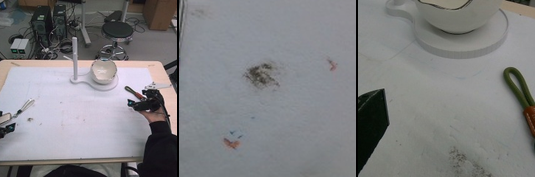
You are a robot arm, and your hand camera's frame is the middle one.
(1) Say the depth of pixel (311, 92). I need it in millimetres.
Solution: about 189 millimetres
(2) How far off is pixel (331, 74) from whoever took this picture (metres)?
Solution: about 0.203 metres
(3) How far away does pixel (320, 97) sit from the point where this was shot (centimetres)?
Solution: about 18.8 centimetres
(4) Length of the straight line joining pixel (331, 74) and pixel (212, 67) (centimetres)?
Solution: about 8.5 centimetres
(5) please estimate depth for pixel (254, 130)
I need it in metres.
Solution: about 0.161 metres
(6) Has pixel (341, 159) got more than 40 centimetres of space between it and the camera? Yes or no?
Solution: no
